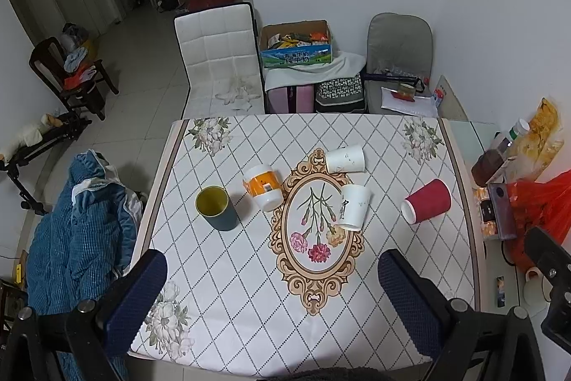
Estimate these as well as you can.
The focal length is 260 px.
(1) If the two objects switched spots, which would shift left in the camera's view, the red paper cup located at [431, 200] or the orange-and-white cup located at [262, 185]?
Solution: The red paper cup.
(2) Compared with the orange-and-white cup located at [262, 185], which side edge of the frame is the red paper cup located at [431, 200] closer to, right or left?
Solution: Right.
(3) If this photo were placed immediately to the right of another photo, would the blue cloth located at [83, 243] be closer to the join than to this photo's outer edge?
Solution: Yes.
